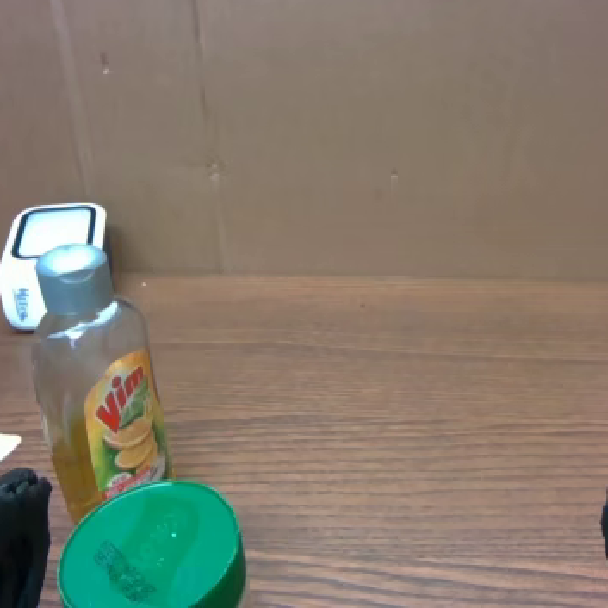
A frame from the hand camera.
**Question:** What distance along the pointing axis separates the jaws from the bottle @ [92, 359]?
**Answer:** Around 15.3 cm.

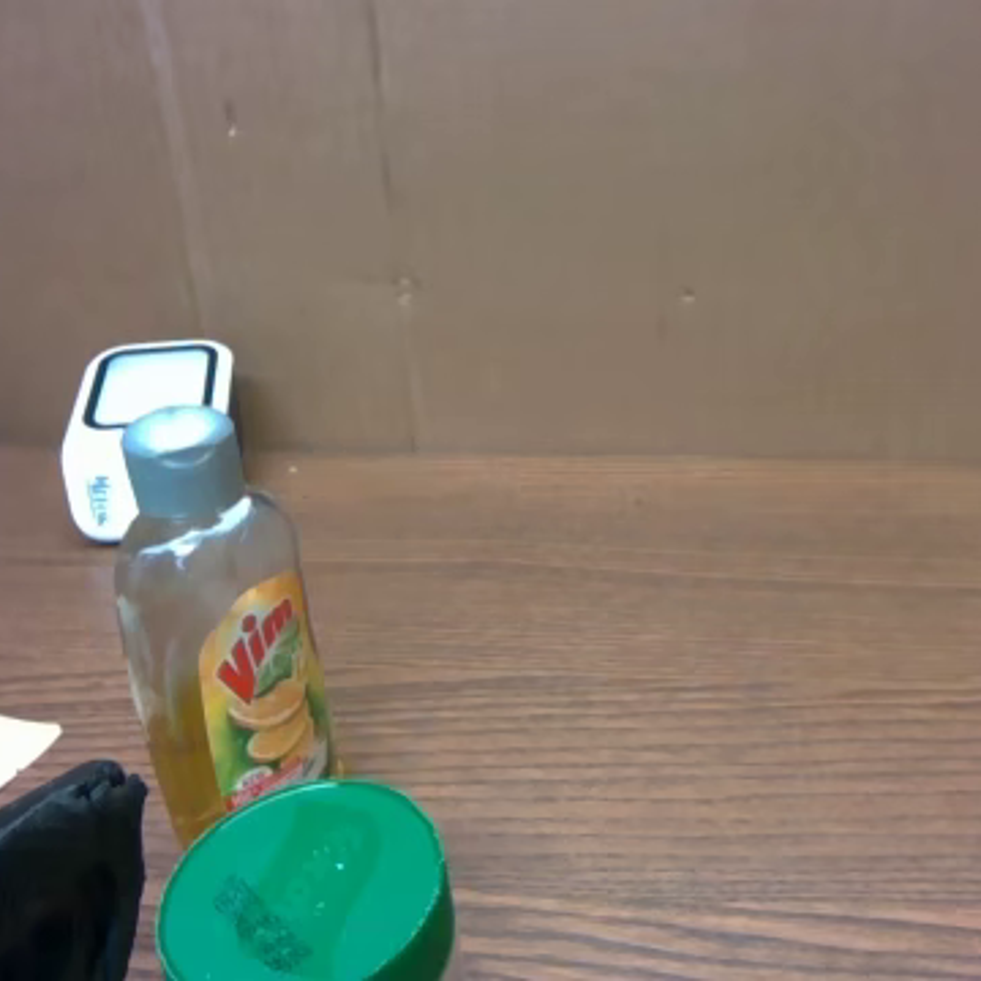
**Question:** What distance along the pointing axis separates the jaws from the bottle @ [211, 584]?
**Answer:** Around 15.3 cm.

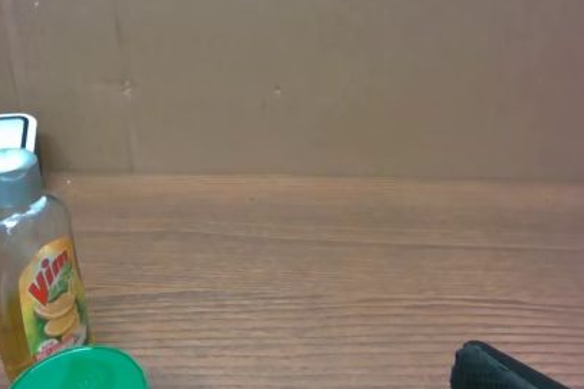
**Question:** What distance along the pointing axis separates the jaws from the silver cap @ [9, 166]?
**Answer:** Around 16.2 cm.

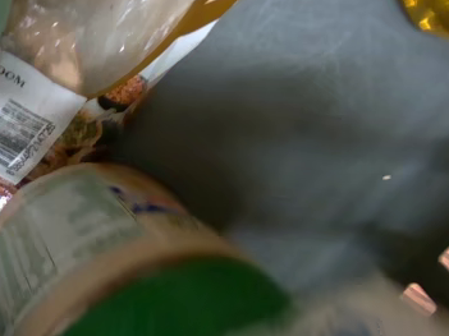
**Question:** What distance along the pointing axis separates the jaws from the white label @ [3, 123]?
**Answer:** Around 3.9 cm.

